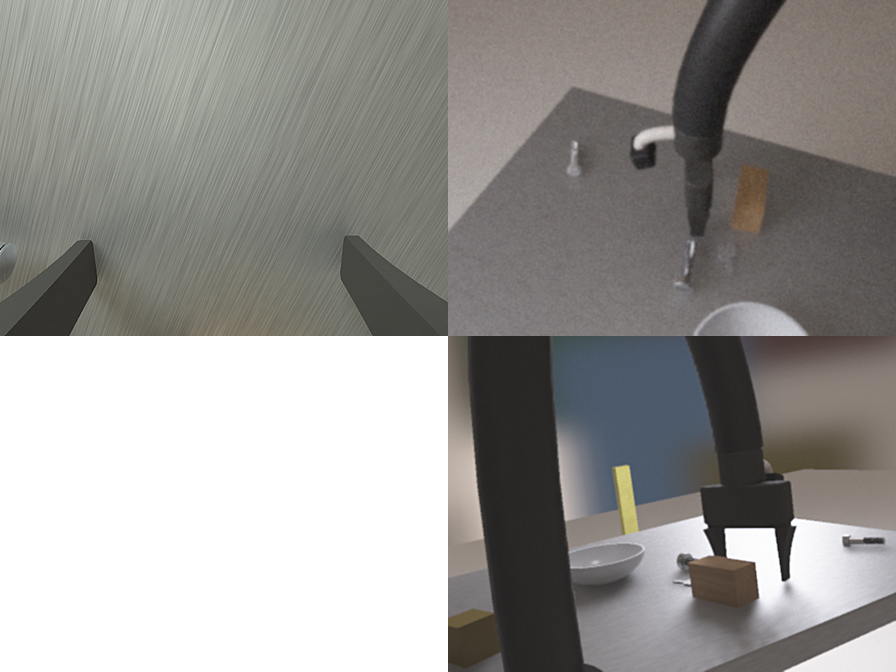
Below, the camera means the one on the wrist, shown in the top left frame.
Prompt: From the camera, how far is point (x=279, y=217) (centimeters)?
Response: The camera is 10.3cm from point (x=279, y=217).

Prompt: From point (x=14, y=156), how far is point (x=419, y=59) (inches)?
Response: My estimate is 4.7in.

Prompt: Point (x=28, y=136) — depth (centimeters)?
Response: About 9.2cm.

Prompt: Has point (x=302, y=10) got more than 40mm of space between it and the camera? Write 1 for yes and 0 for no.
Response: 1

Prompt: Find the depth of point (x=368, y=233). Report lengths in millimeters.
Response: Its depth is about 106mm.

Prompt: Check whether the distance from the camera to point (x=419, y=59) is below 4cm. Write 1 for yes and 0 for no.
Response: 0

